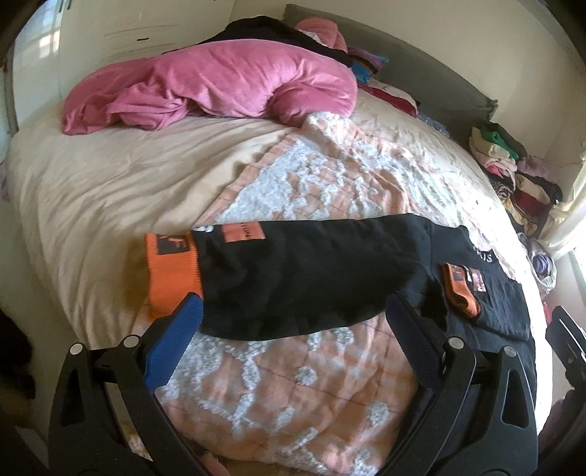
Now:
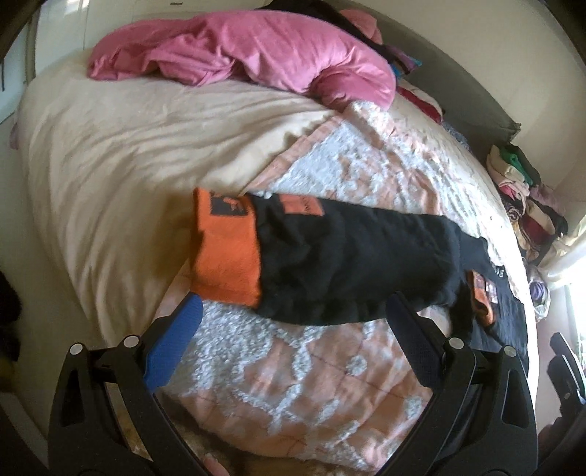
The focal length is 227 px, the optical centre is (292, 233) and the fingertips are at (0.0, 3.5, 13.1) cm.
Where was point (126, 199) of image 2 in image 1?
[100, 246]
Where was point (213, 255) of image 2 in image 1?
[161, 289]
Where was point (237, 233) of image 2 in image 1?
[180, 267]
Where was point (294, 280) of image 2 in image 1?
[232, 302]
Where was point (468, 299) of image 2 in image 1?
[440, 296]
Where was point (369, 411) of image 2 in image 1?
[329, 419]
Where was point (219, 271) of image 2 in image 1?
[167, 300]
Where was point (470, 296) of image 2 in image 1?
[441, 292]
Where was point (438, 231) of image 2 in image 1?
[399, 231]
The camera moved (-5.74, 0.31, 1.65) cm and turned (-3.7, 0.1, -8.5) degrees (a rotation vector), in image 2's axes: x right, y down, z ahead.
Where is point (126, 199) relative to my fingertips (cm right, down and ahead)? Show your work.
Same point in image 1: (100, 246)
Lens distortion: too large to triangulate
Estimated depth ≈ 15.2 cm
Right of the camera ≈ -14.0 cm
Down from the camera ≈ -2.9 cm
Offset = (right, down, depth) − fingertips = (-14.0, -2.9, 15.2) − (0.0, 3.5, 13.1) = (-14.0, -6.4, 2.1) cm
Would the fingertips close on that exact spot? no
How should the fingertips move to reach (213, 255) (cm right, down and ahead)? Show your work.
Same point in image 1: (161, 289)
Lens distortion: too large to triangulate
Estimated depth ≈ 13.6 cm
Right of the camera ≈ -5.0 cm
Down from the camera ≈ 1.4 cm
Offset = (right, down, depth) − fingertips = (-5.0, 1.4, 13.6) − (0.0, 3.5, 13.1) = (-5.0, -2.1, 0.5) cm
Would the fingertips close on that exact spot? no
